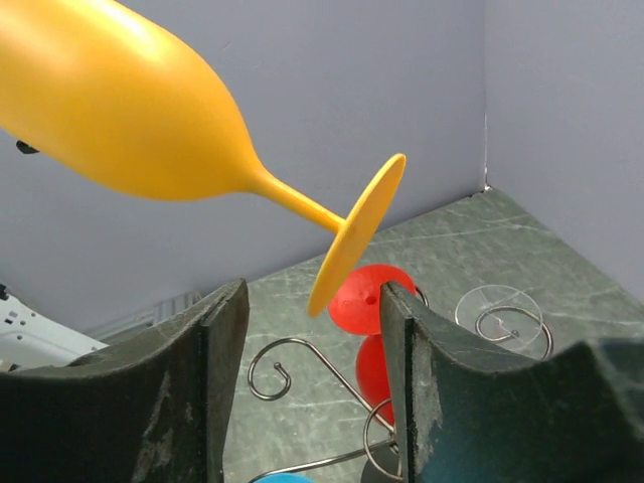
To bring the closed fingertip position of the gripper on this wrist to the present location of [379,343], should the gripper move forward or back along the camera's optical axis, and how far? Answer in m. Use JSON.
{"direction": "back", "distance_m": 0.062}

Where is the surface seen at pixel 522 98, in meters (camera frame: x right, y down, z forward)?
(0.352, -0.256, 0.714)

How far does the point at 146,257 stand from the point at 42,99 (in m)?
0.71

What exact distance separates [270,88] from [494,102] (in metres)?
0.45

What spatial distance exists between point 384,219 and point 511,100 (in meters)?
0.36

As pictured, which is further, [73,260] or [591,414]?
[73,260]

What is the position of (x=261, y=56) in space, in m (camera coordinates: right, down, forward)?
(-0.112, -0.297, 0.644)

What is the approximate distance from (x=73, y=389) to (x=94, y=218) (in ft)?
2.60

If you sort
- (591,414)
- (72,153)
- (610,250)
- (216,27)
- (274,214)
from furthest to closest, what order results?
1. (274,214)
2. (610,250)
3. (216,27)
4. (72,153)
5. (591,414)

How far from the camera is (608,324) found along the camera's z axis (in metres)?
0.61

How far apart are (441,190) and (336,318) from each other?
67.6 centimetres

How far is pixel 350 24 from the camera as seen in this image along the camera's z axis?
2.151 ft

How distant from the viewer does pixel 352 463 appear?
553 mm

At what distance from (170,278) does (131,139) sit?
0.75 m

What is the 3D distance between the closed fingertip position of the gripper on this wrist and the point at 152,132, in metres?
0.09

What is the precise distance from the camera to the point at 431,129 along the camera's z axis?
0.82m

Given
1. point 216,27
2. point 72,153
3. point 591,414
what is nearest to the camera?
point 591,414

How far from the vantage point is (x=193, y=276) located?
2.831 ft

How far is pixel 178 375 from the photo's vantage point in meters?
0.07

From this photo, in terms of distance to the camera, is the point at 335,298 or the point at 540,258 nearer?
the point at 335,298

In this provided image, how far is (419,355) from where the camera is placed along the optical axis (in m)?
0.08

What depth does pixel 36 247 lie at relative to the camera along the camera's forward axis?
721 mm

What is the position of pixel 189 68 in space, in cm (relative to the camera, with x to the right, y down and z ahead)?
(-5.8, -7.0, 16.3)

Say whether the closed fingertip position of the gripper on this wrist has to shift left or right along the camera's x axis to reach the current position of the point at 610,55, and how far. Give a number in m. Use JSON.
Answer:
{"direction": "right", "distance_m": 0.377}

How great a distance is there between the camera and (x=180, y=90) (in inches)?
6.20

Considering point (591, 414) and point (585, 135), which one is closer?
point (591, 414)

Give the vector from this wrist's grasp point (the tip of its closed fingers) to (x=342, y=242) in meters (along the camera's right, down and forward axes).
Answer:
(0.008, -0.016, 0.003)
